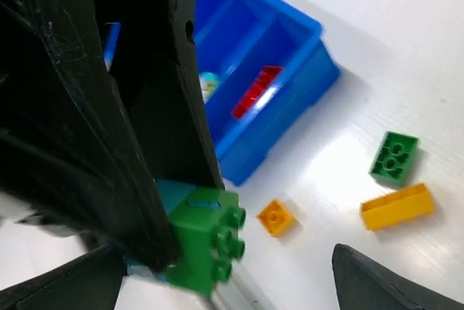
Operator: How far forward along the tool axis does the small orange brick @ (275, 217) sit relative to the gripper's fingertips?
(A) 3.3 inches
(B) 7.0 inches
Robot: B
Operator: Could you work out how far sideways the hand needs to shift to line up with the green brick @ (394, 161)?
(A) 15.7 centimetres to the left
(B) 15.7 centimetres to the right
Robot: B
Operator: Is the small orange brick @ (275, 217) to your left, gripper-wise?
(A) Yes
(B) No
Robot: B
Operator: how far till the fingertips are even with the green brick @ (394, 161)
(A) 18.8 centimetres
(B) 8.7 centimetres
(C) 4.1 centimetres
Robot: A
